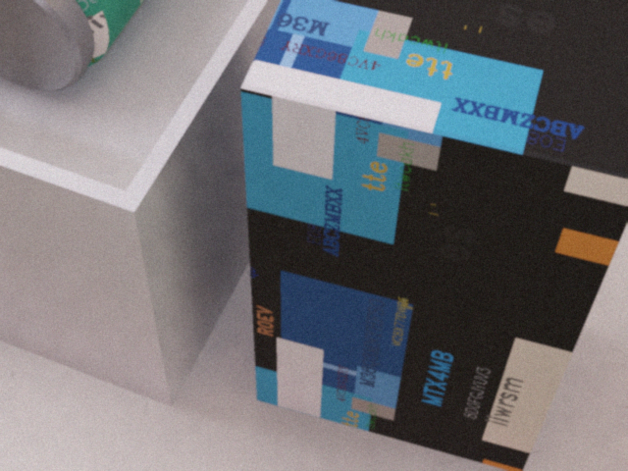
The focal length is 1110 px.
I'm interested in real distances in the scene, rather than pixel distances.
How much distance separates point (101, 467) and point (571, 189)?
20.9 centimetres

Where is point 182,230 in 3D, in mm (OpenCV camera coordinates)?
(-42, -2, 353)

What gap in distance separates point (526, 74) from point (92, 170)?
0.241 meters

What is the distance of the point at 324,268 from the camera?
0.325 m

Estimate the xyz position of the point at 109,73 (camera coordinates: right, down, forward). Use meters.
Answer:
(-0.092, -0.073, 0.499)

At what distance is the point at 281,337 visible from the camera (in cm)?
36.6

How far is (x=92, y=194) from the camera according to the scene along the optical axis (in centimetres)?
31.3

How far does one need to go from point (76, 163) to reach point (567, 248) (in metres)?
0.250

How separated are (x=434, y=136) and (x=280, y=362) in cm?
13.8

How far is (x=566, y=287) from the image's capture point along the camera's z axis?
0.298m

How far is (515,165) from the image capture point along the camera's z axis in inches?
10.45

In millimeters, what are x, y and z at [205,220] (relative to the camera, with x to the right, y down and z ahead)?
(-36, -5, 373)

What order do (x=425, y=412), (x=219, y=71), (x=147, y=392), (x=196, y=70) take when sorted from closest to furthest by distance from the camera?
(x=219, y=71), (x=425, y=412), (x=147, y=392), (x=196, y=70)

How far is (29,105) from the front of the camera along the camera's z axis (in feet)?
1.599

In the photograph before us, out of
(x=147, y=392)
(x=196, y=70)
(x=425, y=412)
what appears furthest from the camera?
(x=196, y=70)

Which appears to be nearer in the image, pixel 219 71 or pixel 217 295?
pixel 219 71

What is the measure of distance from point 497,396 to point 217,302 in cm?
11.8

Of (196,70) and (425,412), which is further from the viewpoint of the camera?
(196,70)

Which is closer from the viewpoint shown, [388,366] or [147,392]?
[388,366]

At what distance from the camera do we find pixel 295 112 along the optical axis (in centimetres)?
27.4

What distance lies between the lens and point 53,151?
472 mm

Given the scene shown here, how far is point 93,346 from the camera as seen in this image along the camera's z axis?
1.287ft

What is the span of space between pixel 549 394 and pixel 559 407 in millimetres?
69
